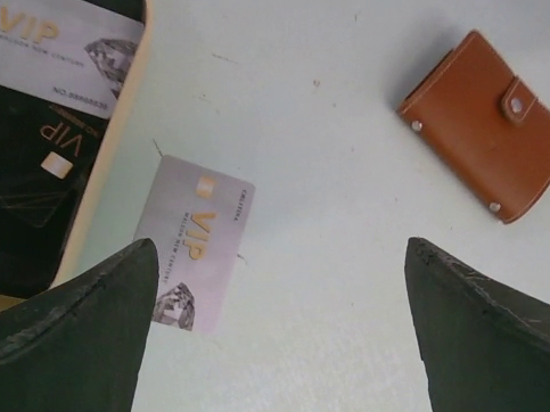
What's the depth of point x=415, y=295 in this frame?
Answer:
13.9 cm.
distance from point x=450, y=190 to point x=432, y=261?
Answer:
They're about 20.7 cm apart.
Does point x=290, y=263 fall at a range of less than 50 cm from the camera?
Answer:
yes
